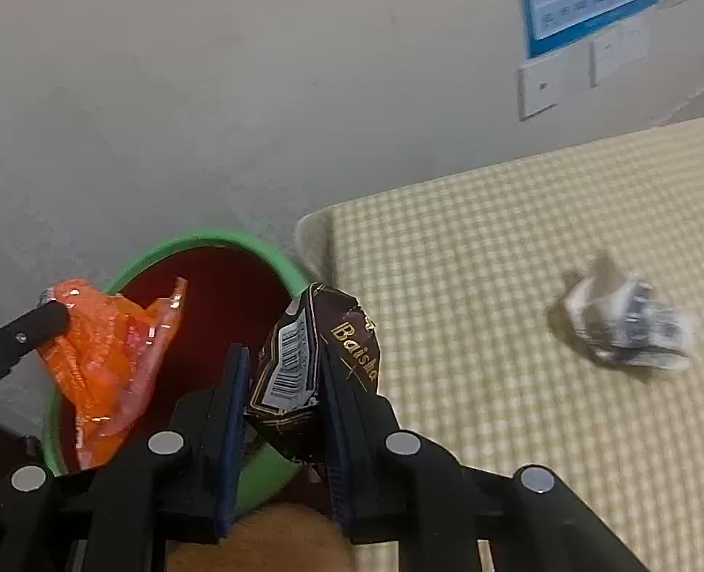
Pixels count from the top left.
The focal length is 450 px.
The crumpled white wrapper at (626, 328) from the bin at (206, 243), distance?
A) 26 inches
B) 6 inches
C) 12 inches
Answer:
C
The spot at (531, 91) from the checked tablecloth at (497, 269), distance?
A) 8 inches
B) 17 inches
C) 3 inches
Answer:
B
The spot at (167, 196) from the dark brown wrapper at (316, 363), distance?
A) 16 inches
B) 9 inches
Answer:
A
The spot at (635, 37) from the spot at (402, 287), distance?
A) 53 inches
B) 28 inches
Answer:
B
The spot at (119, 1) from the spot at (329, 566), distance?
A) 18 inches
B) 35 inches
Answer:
A
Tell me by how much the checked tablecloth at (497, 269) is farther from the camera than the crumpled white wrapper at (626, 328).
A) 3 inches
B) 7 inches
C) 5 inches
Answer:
A
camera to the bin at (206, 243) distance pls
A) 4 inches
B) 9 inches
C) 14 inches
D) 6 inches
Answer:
C
